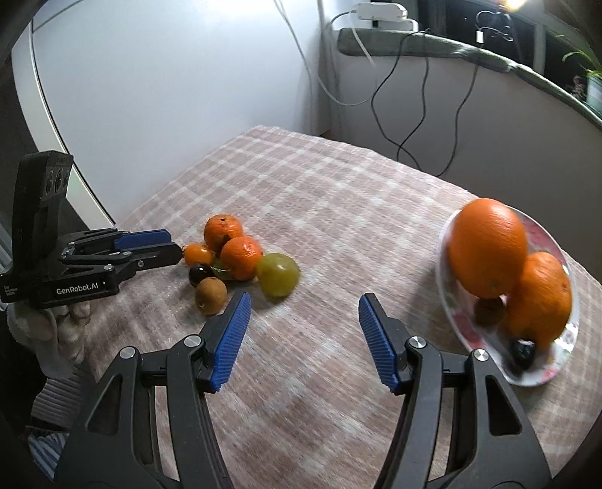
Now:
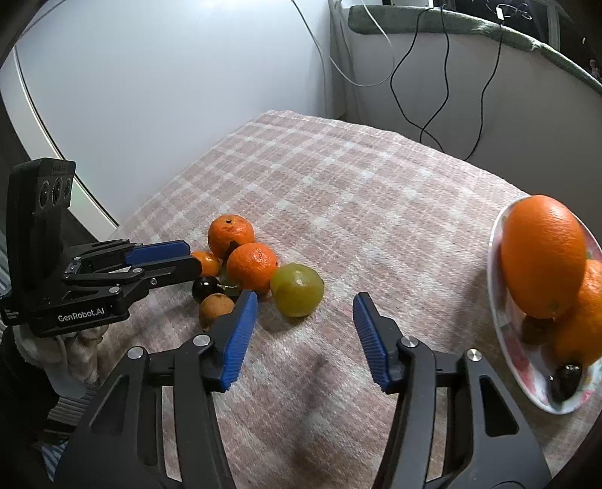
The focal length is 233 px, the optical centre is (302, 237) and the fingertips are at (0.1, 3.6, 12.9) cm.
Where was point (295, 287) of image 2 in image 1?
[277, 270]
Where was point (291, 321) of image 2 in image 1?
[273, 300]
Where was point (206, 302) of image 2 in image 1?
[201, 284]
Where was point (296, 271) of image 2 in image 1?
[278, 258]
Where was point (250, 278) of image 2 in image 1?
[240, 264]
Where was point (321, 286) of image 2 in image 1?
[298, 272]
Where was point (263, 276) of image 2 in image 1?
[251, 262]
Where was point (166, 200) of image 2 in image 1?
[163, 201]
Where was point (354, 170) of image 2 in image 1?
[330, 182]
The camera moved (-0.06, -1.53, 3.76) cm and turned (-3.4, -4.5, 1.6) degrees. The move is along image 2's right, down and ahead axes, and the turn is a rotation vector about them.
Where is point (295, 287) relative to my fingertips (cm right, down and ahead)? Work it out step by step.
Match in image 1: (277, 270)
Lens distortion: small
With the camera's turn undone = (277, 270) rotated by (3.4, 4.5, -1.6) degrees = (296, 256)
Shift in y = 256 − 287 = -31 px
Pixels from centre = 256 − 237 = 19 px
Depth = (focal length × move down − pixels from centre × move ahead) ÷ shift = (233 × (-1.53) − 19 × 3.76) ÷ (-31) = (-356.49 − 71.44) ÷ (-31) = -427.93 ÷ (-31) = 13.8 cm
Right of the camera = (x − centre x) × depth ÷ focal length = (295 − 302) × 13.8 ÷ 233 = -0.4 cm
Down from the camera = (y − centre y) × depth ÷ focal length = (287 − 237) × 13.8 ÷ 233 = 3.0 cm
Offset = (right, down, depth) − fingertips = (-0.4, 3.0, 13.8) − (0.1, 3.6, 12.9) = (-0.5, -0.6, 0.9) cm
Between the fingers? maybe
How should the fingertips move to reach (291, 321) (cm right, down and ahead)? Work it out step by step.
Match in image 1: (273, 300)
Lens distortion: small
With the camera's turn undone = (273, 300) rotated by (3.4, 4.5, -1.6) degrees = (293, 286)
Shift in y = 286 − 321 = -35 px
Pixels from centre = 286 − 237 = 49 px
Depth = (focal length × move down − pixels from centre × move ahead) ÷ shift = (233 × (-1.53) − 49 × 3.76) ÷ (-35) = (-356.49 − 184.24) ÷ (-35) = -540.73 ÷ (-35) = 15.4 cm
Right of the camera ≈ -0.7 cm
Down from the camera ≈ 5.8 cm
Offset = (right, down, depth) − fingertips = (-0.7, 5.8, 15.4) − (0.1, 3.6, 12.9) = (-0.8, 2.2, 2.5) cm
Between the fingers? no
